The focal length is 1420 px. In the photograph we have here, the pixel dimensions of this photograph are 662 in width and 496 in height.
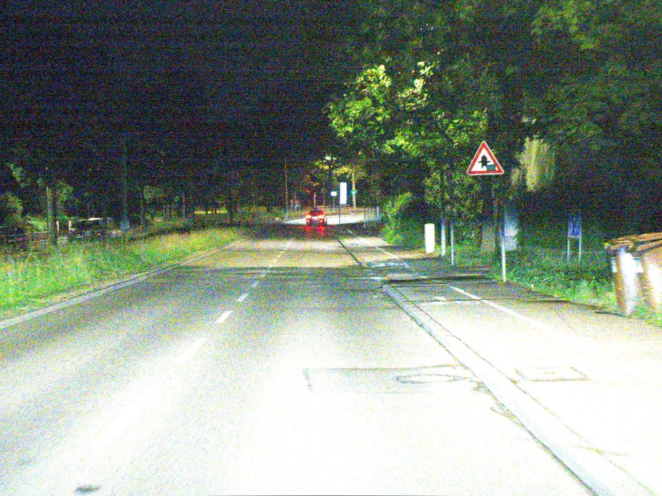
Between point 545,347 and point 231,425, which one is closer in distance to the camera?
point 231,425

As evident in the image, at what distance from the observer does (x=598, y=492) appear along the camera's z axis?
7.96m

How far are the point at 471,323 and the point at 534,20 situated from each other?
771 centimetres

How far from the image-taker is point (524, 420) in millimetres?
10929

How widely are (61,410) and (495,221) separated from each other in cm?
3547

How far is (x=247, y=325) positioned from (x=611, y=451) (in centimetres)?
1322

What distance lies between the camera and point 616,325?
1887 cm

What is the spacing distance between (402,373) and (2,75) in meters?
50.2

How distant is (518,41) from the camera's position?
28.8 metres

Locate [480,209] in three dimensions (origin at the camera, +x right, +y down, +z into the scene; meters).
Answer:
(5.72, -1.47, 54.32)

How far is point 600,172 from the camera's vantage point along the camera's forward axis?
5015cm

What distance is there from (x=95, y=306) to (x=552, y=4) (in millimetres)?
10019

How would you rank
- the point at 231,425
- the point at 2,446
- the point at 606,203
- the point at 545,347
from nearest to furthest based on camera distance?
the point at 2,446, the point at 231,425, the point at 545,347, the point at 606,203

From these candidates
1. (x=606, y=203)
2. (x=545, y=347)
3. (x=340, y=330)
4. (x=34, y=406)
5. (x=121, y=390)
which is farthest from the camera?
(x=606, y=203)

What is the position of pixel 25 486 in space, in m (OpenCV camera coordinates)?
(-1.79, 1.39, 8.31)

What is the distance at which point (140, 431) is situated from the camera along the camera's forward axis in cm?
1039

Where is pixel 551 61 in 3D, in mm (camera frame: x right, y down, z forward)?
(3822, -3206, 24574)

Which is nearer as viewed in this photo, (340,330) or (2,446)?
(2,446)

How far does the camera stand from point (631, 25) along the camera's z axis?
2266cm

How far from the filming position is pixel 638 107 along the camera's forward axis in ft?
77.9

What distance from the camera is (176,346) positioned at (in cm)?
1766

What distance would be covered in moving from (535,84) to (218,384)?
12.9 m

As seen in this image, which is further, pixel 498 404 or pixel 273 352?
pixel 273 352
